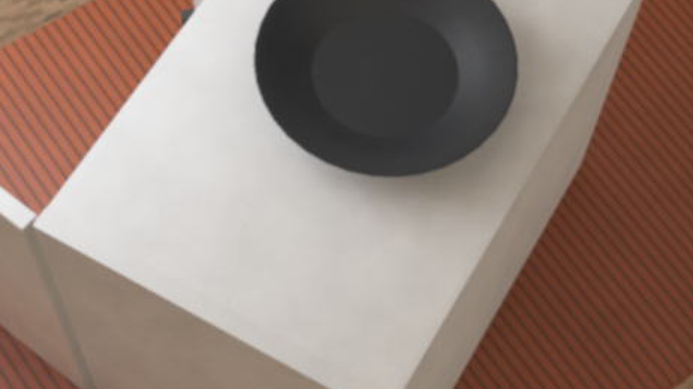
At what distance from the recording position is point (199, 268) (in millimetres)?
948

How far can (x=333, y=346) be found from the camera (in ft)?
3.041

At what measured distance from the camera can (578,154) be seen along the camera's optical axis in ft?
4.244

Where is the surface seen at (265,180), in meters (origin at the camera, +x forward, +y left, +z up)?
(0.978, 0.054, 0.009)

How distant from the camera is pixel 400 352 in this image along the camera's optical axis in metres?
0.926

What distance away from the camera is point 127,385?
118.2cm

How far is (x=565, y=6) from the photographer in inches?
41.21

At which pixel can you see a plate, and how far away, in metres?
(385,63), 1.016 metres

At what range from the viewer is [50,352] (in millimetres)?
1225

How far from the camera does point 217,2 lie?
1.039m
